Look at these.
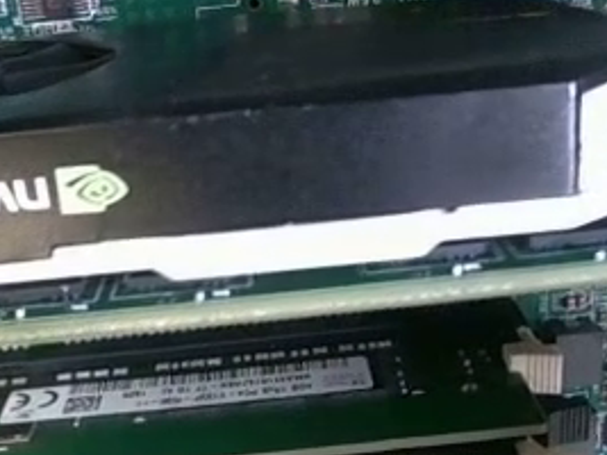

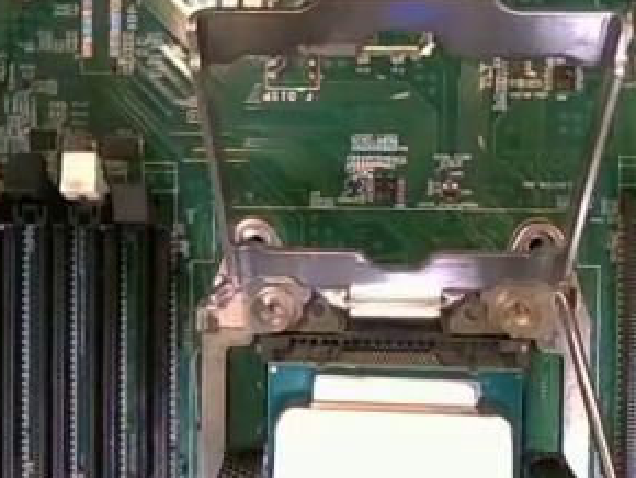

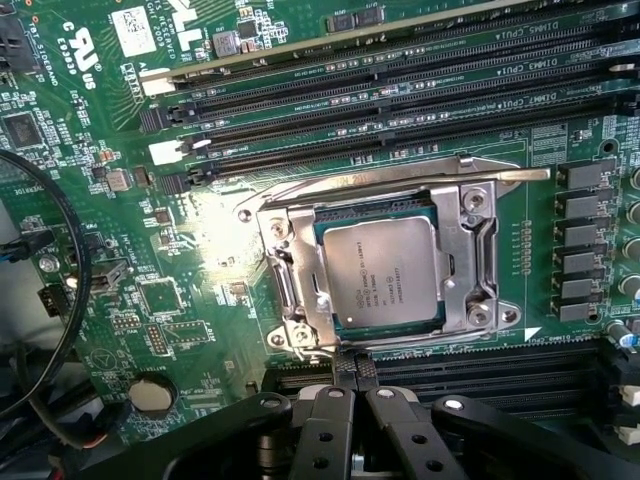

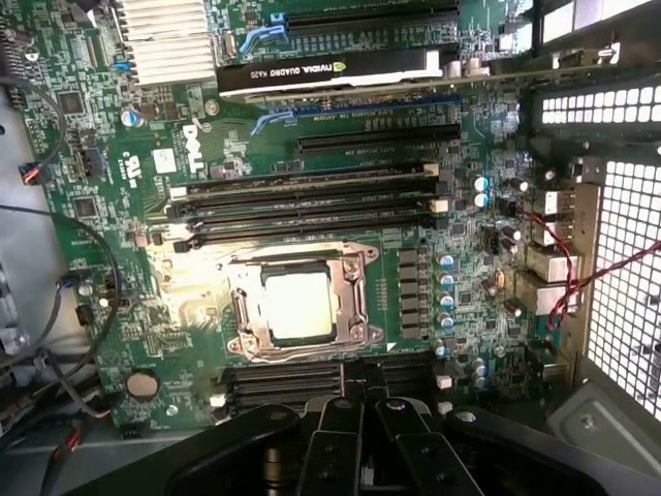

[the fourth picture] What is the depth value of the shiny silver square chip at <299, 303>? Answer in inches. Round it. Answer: About 10 inches.
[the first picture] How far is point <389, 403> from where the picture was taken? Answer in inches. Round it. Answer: About 5 inches.
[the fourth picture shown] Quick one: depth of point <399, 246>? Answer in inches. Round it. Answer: About 10 inches.
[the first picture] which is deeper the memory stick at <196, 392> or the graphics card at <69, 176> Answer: The memory stick.
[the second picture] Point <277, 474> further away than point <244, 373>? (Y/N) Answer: N.
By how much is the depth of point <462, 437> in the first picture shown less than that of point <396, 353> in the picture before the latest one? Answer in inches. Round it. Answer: 2 inches.
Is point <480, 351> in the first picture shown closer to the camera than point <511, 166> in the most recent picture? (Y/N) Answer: Y.
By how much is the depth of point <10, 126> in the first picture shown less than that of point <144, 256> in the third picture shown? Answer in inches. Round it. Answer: 4 inches.
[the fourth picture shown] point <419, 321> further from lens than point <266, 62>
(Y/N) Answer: Y.
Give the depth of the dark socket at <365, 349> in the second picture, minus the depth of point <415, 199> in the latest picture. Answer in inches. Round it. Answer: -3 inches.
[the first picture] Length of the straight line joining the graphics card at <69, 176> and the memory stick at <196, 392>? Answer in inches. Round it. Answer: About 3 inches.
